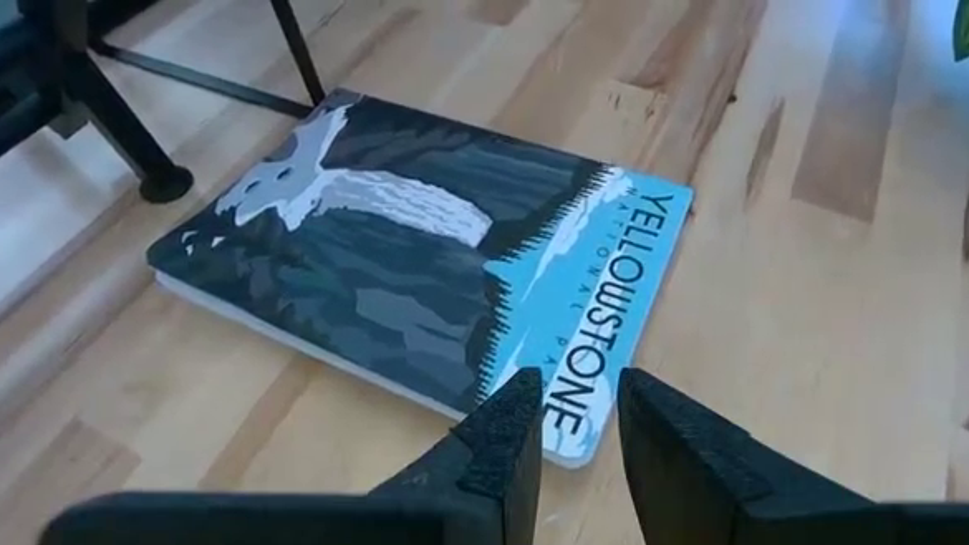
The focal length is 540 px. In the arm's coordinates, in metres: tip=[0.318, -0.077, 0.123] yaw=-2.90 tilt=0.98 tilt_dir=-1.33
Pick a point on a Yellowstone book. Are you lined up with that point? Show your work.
Yellowstone book: at (424, 257)
Spot straight below the gripper: (542, 534)
Error right in the picture ~ -0.053 m
Error up in the picture ~ 0.111 m
Picture right, in the arm's axes = (cos(yaw), sin(yaw)) = (cos(-2.90), sin(-2.90)) = (-0.971, -0.239)
Picture up, in the arm's axes = (-sin(yaw), cos(yaw)) = (0.239, -0.971)
Move = error right * picture right + error up * picture up = -0.053 * (-0.971, -0.239) + 0.111 * (0.239, -0.971) = (0.078, -0.095) m
New position = tip + move = (0.318, -0.077) + (0.078, -0.095) = (0.396, -0.172) m
Distance to move = sqrt(0.078**2 + (-0.095)**2) = 0.123 m
Lined up (within 0.02 m)? 0.123 >= 0.02, so no
